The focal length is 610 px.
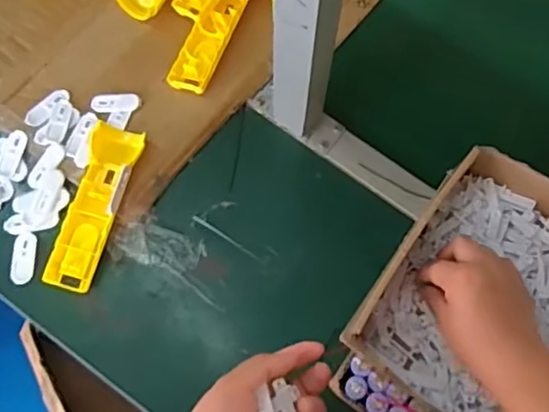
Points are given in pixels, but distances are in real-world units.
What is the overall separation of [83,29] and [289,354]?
0.45 meters

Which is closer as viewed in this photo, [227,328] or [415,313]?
[415,313]

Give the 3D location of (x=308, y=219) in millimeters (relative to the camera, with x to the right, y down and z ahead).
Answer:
(37, 14, 619)

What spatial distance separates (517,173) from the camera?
1.611 feet

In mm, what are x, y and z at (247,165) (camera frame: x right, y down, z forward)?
(-26, -42, 642)

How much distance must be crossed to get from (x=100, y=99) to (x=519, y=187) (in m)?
0.43

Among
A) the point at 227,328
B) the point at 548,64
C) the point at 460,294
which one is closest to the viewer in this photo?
the point at 460,294

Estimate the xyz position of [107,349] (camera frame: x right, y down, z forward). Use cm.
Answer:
(-15.5, 13.6, 60.2)

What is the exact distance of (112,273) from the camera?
2.011 feet

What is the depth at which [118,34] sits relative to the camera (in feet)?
2.22

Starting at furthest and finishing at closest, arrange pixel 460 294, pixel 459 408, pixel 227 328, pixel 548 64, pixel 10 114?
1. pixel 548 64
2. pixel 10 114
3. pixel 227 328
4. pixel 459 408
5. pixel 460 294

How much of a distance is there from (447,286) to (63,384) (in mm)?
643

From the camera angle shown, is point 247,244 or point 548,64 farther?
point 548,64

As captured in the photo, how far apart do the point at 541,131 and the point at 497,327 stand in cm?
55.6

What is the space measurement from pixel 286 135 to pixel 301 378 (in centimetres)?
28.7

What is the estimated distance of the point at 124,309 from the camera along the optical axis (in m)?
0.61

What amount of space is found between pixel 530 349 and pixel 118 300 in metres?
0.38

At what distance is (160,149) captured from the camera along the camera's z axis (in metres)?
0.64

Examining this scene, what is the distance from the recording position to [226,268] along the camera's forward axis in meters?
0.61

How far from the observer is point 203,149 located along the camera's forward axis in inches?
25.52

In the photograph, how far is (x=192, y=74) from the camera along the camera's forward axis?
0.65 m

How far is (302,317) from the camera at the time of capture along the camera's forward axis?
0.59m

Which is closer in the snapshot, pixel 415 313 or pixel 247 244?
pixel 415 313
